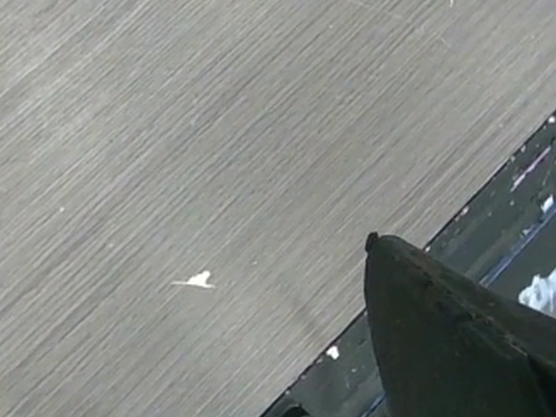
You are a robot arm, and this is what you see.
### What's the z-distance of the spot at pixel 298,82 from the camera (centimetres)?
34.4 centimetres.

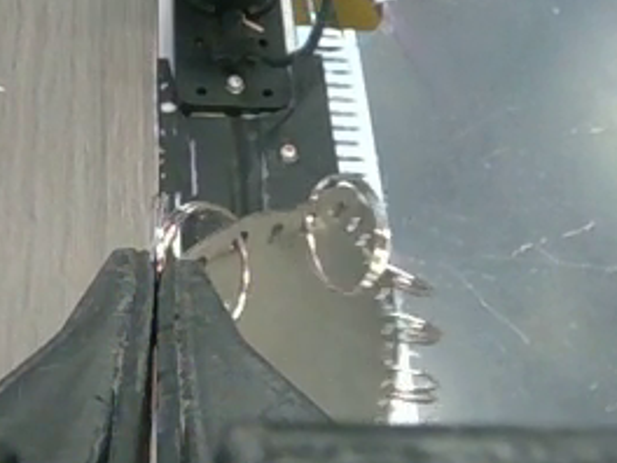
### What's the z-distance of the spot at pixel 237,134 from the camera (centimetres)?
60.0 centimetres.

